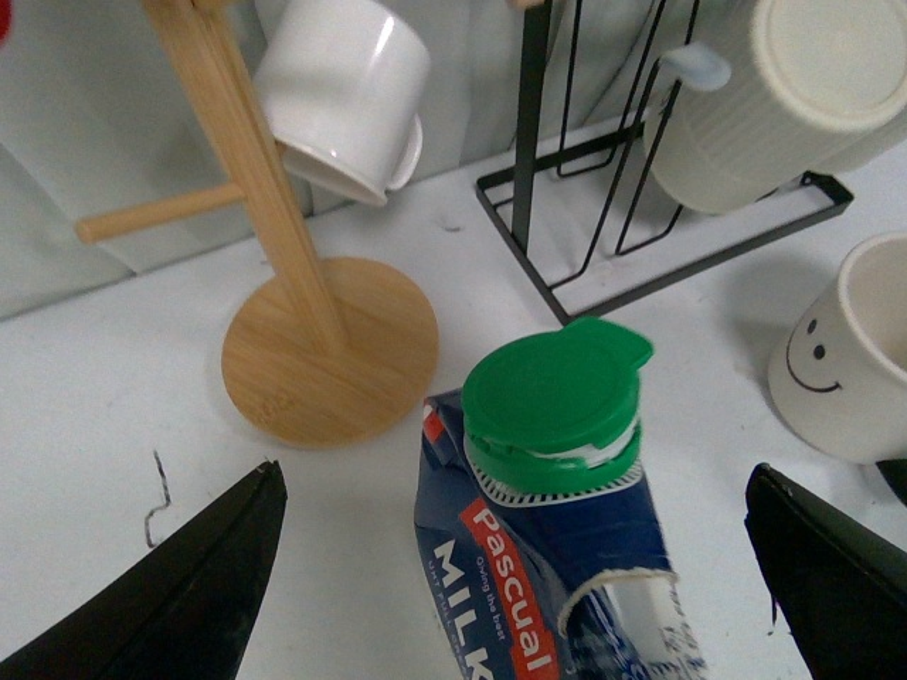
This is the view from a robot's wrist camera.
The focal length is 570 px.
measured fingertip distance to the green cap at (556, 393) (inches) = 0.7
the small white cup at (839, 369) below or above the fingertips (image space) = above
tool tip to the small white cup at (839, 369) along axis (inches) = 5.4
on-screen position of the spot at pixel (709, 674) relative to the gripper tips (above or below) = below
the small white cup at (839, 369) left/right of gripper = right
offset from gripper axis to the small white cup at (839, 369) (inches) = right: 6.5, down: 2.6
